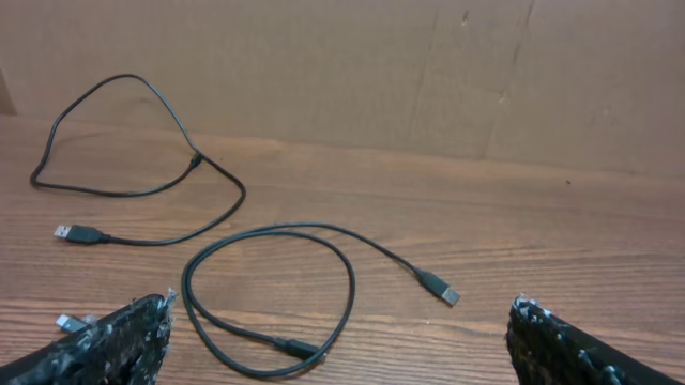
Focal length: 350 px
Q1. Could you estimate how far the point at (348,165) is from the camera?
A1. 559mm

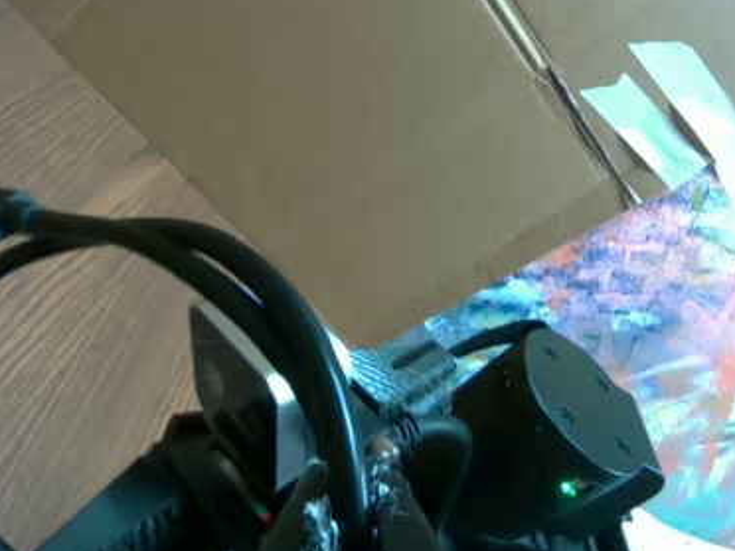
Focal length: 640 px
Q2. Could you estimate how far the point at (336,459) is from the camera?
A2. 88mm

